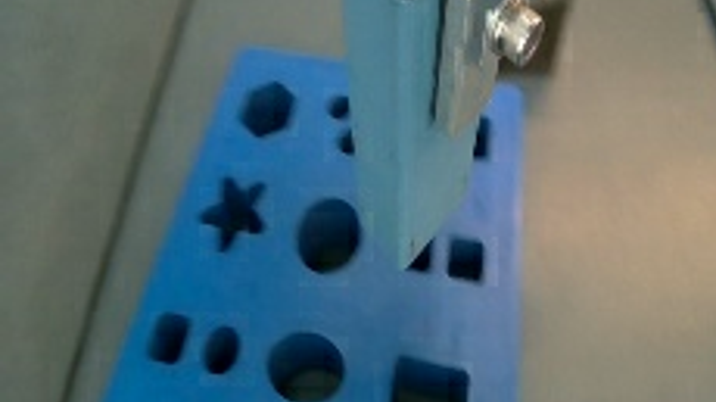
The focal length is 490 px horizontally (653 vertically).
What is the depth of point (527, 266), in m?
0.357
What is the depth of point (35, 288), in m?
0.319
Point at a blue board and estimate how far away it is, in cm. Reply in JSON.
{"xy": [272, 344], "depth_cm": 28.3}
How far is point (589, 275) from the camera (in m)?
0.352
